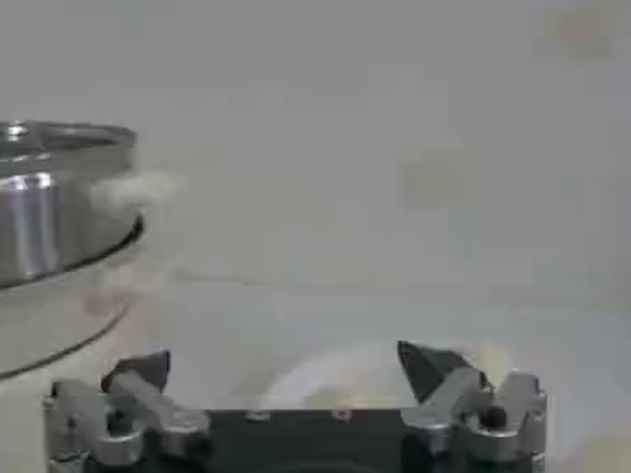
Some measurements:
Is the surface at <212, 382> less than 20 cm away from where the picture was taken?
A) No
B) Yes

A

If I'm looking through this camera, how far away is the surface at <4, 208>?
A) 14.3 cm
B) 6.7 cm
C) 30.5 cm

C

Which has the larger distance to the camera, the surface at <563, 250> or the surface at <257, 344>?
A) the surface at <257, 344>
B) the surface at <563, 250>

B

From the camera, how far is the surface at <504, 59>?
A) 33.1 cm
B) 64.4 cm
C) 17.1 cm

B

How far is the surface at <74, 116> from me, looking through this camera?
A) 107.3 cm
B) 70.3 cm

B

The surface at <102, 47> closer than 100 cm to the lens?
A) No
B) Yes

B

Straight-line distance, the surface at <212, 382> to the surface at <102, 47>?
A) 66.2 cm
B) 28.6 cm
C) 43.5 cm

C

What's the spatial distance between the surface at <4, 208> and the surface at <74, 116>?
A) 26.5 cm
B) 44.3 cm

B

